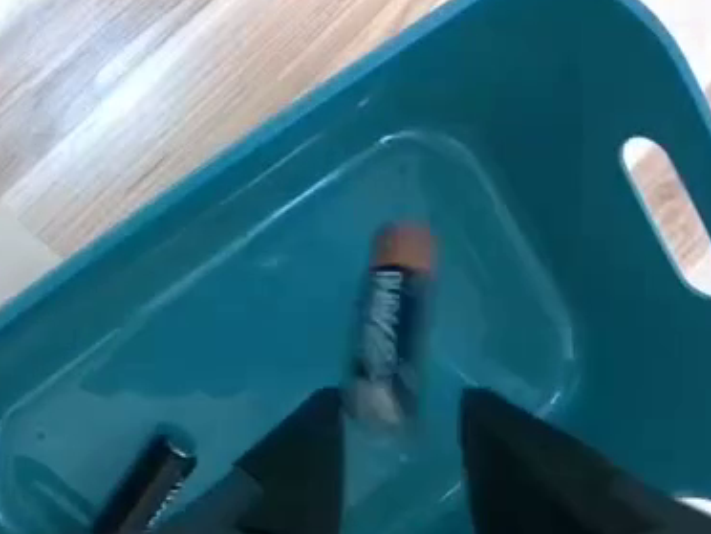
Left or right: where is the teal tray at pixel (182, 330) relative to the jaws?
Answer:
left
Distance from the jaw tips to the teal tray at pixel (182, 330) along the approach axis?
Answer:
0.080 m
